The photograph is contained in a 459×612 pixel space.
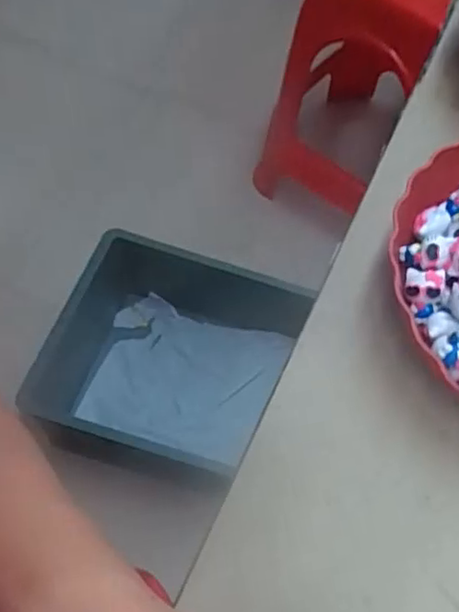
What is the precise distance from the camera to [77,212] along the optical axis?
184.5 cm

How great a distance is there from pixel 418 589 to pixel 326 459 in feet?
0.31

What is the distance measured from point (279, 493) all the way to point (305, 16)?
935 mm

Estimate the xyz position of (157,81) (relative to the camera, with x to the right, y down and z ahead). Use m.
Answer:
(-0.143, -0.463, 1.496)

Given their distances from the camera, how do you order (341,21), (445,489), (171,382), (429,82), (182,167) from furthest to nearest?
(182,167) > (171,382) > (341,21) > (429,82) > (445,489)

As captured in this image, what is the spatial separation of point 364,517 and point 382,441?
4.9 cm

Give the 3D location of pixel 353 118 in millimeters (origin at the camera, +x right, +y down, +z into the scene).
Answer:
(296, -425, 1563)

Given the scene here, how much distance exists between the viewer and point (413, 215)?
44.7 centimetres

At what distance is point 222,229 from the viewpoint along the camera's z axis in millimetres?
1804

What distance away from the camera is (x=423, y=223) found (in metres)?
0.44

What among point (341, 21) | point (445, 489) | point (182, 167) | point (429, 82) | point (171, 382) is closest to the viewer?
point (445, 489)

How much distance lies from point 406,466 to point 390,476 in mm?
12

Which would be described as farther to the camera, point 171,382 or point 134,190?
point 134,190

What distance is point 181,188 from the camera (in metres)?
1.76

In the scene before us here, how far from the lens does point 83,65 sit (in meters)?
1.54

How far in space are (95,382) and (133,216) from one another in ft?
2.49

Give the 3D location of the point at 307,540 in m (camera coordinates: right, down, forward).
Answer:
(0.046, 0.140, 0.364)

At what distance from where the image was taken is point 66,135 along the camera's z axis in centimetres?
168.2

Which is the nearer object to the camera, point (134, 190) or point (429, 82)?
point (429, 82)

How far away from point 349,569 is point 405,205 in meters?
0.24

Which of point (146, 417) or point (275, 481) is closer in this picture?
point (275, 481)

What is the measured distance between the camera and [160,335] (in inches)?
48.83

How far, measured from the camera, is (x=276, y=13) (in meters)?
1.33
